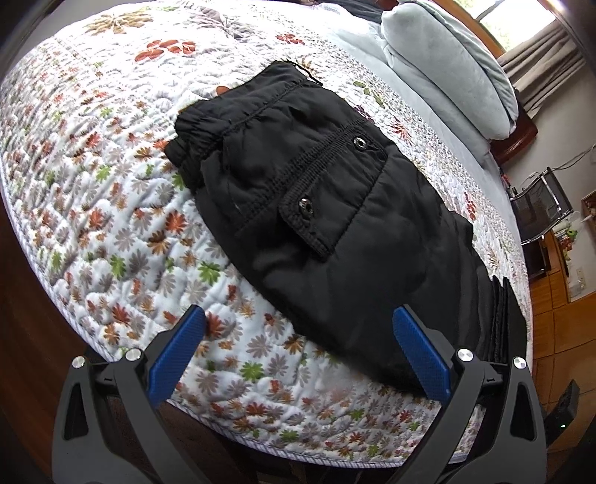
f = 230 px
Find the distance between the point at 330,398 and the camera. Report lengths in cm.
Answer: 13.1 cm
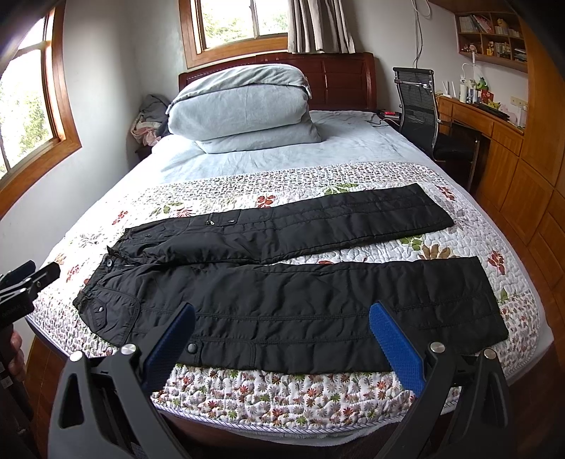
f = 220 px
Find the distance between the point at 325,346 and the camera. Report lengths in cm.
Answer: 29.2 cm
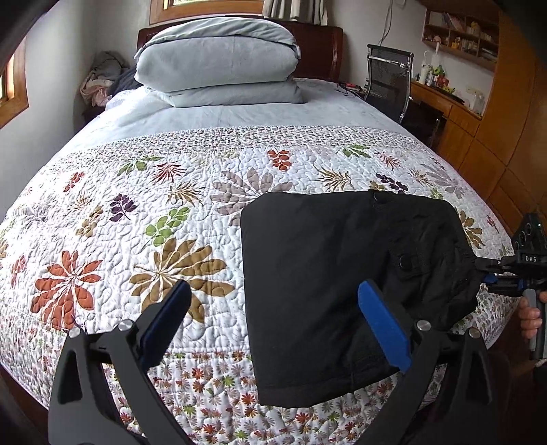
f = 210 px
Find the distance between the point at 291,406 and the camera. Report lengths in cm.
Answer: 13.6 cm
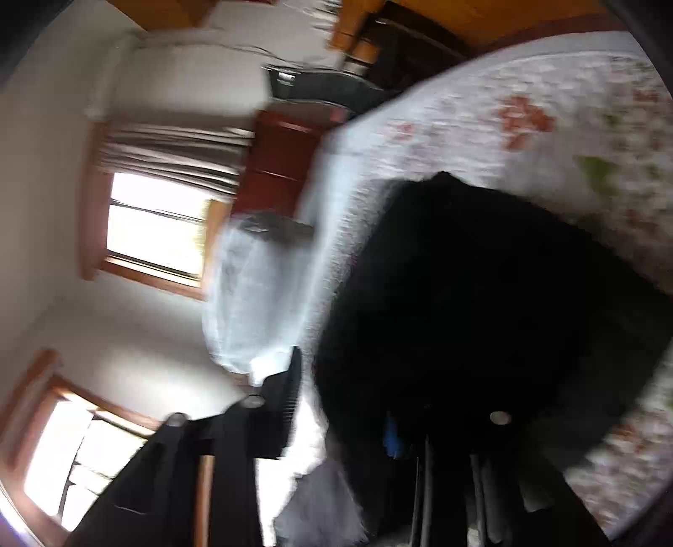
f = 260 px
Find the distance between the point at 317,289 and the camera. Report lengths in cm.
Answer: 91.6 cm
